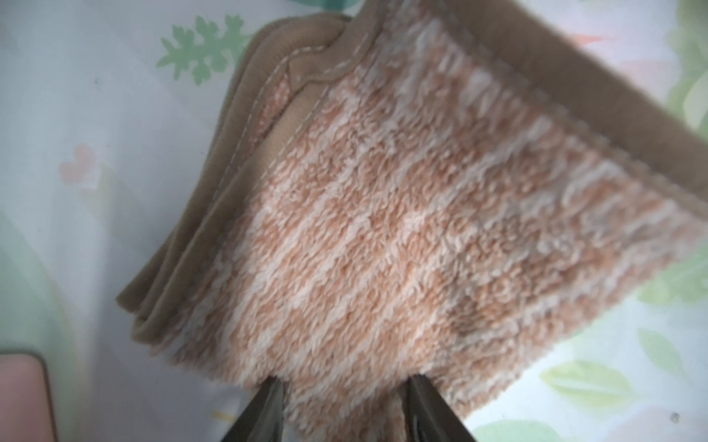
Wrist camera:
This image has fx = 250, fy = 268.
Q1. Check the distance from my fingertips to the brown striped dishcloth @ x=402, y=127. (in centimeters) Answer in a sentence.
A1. The gap from the gripper tips to the brown striped dishcloth @ x=402, y=127 is around 8.3 cm.

